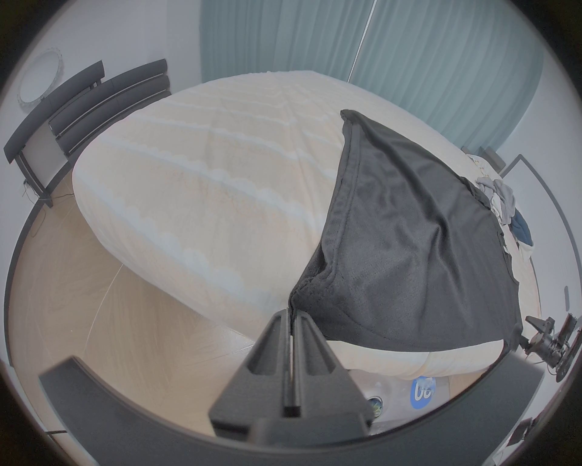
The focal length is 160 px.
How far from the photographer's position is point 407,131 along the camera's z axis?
388 millimetres

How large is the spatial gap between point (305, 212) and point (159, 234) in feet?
0.42

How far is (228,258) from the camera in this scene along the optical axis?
0.357ft

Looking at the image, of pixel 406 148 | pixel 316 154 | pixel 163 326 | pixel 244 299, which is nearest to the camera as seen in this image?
pixel 244 299

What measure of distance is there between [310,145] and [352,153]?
0.06 meters

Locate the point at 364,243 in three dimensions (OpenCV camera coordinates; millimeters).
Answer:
(67, 10, 132)

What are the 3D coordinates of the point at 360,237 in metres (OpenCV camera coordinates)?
(0.064, 0.004, 0.134)

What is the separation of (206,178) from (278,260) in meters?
0.10

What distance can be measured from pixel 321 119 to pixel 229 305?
1.057ft

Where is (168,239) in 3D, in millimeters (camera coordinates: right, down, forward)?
(-97, 5, 108)

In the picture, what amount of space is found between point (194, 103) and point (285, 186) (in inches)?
12.21

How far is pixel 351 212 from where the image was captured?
0.474 feet

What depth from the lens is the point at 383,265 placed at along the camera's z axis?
0.13m

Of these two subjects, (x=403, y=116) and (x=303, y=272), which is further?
(x=403, y=116)

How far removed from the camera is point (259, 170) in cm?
15.4

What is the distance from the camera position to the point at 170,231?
0.11 meters

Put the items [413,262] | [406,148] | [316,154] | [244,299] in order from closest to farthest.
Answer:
[244,299]
[413,262]
[316,154]
[406,148]

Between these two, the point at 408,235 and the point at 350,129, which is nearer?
the point at 408,235

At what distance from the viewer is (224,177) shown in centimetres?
14.1

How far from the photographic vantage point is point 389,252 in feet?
0.44

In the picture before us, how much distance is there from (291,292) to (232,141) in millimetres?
184

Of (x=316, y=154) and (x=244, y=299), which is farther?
(x=316, y=154)

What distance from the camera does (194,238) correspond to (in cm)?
11.0
